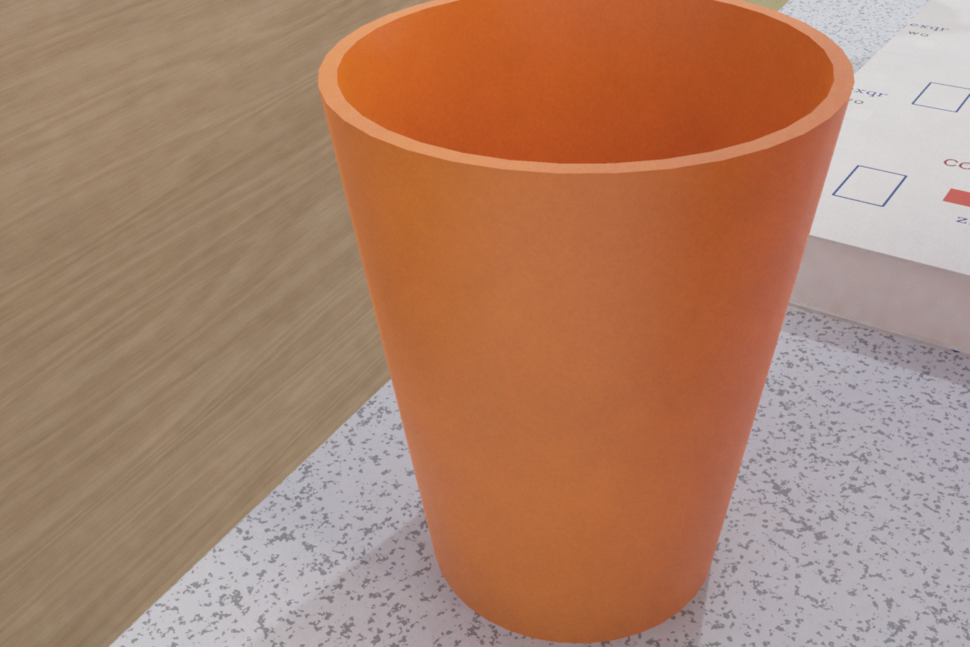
Question: Tell me how far it is between the cup @ (581, 279) and the point at (755, 393). Answer in meters. Just the number.
Answer: 0.05

Question: Where along the depth axis is the point at (755, 393), counting from the camera? Answer in meters. Just the number.
Answer: 0.19

Question: which is nearer, the point at (789, 516) or the cup @ (581, 279)
Answer: cup @ (581, 279)

Question: is the point at (668, 227) further away than 0.065 metres from cam
Reply YES or NO.
Answer: YES

Question: dist the point at (667, 166) to the point at (10, 329)? Answer in meters. Just the number.
Answer: 0.38

